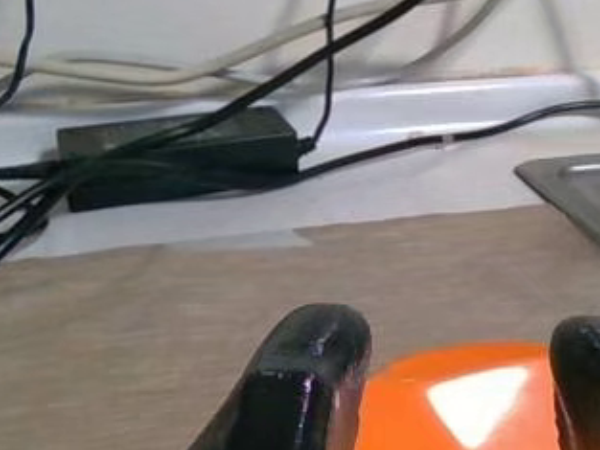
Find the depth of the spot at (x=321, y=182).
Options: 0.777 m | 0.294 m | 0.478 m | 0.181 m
0.478 m

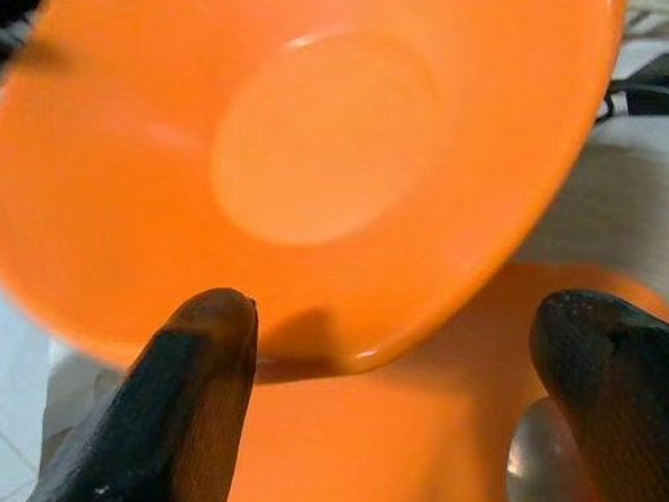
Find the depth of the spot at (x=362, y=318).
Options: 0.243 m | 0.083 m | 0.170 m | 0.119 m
0.119 m

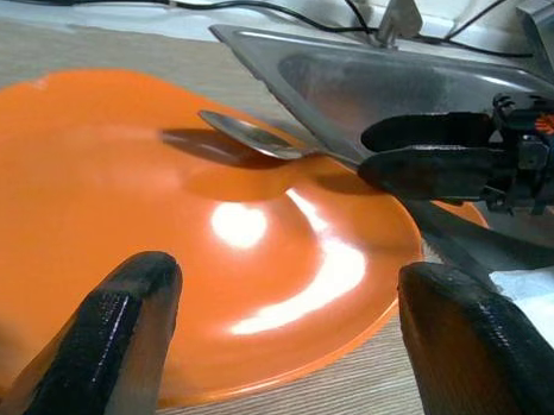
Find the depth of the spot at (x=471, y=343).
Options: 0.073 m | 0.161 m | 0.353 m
0.073 m

